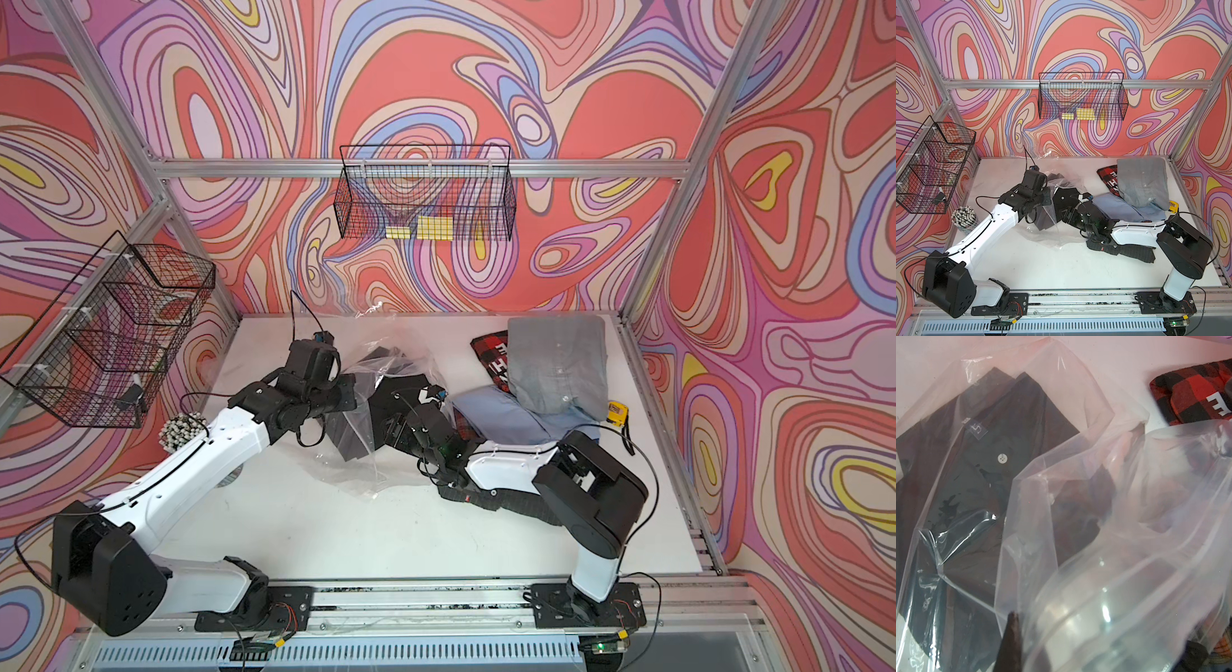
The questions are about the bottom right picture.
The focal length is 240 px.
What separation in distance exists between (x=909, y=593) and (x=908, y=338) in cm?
30.7

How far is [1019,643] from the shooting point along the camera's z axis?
0.076 m

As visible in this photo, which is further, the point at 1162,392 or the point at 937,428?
the point at 1162,392

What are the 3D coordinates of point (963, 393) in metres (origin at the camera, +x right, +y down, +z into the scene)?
(-0.132, -0.136, 0.290)

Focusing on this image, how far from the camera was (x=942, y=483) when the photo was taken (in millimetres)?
239

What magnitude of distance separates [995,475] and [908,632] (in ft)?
0.577

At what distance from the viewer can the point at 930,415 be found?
269 mm

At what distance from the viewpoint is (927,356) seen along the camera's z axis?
0.286 m

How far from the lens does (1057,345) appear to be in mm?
371

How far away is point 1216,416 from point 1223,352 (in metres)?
0.206

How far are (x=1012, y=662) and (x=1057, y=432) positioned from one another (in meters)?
0.276

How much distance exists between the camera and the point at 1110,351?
0.412 m

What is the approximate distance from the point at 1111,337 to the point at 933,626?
0.477 m

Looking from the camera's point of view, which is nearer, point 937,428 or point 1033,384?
point 937,428

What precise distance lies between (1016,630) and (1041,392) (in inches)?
12.15

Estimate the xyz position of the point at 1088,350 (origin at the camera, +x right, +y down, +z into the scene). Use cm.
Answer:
(3.7, -23.5, 39.4)

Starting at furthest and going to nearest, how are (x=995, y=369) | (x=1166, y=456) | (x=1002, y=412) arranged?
(x=1166, y=456) > (x=995, y=369) > (x=1002, y=412)

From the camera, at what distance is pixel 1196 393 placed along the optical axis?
0.406 metres

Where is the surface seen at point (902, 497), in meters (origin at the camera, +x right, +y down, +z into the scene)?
(-0.174, -0.006, 0.230)

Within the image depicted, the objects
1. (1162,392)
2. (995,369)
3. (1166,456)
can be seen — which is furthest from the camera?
(1162,392)

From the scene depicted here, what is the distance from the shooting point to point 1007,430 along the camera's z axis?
0.925 ft

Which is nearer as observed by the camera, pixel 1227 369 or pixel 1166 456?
pixel 1166 456

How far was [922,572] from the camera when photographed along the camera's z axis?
0.218m
